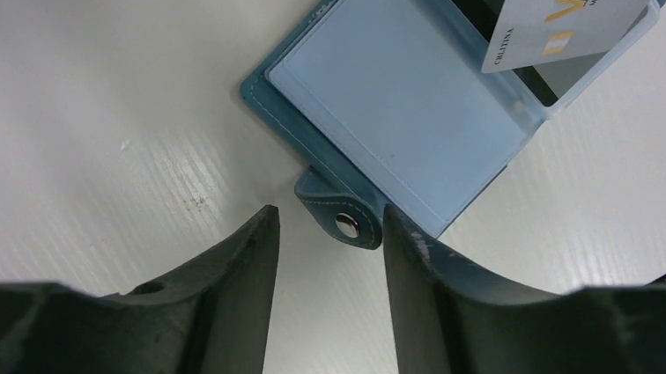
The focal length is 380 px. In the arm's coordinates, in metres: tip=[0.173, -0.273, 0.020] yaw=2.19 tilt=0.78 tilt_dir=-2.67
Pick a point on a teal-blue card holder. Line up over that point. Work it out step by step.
Teal-blue card holder: at (396, 105)
Spot straight below the gripper: (330, 214)
Error right in the picture ≈ 0.027 m
Error up in the picture ≈ 0.042 m
Picture right, in the arm's axes = (cos(yaw), sin(yaw)) = (cos(2.19), sin(2.19)) = (-0.580, 0.814)
Picture up, in the arm's axes = (-sin(yaw), cos(yaw)) = (-0.814, -0.580)
Move = error right · picture right + error up · picture up = 0.027 · (-0.580, 0.814) + 0.042 · (-0.814, -0.580) = (-0.050, -0.002) m
Goal = tip + move = (0.173, -0.273) + (-0.050, -0.002) = (0.123, -0.275) m
Length of the move = √((-0.050)² + (-0.002)²) = 0.050 m
Lined up before the move (within 0.02 m)? 0.050 ≥ 0.02, so no
